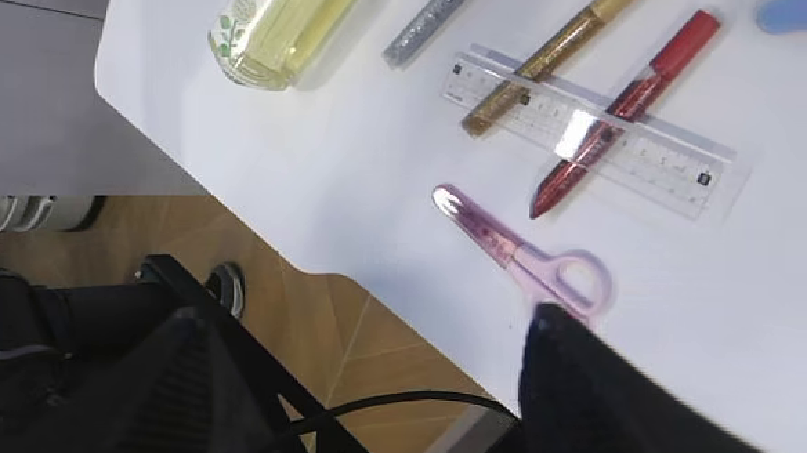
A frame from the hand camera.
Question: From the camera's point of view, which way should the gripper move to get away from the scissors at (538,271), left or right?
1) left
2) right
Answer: 1

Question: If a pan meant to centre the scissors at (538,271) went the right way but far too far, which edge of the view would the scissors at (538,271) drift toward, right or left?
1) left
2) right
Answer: 1

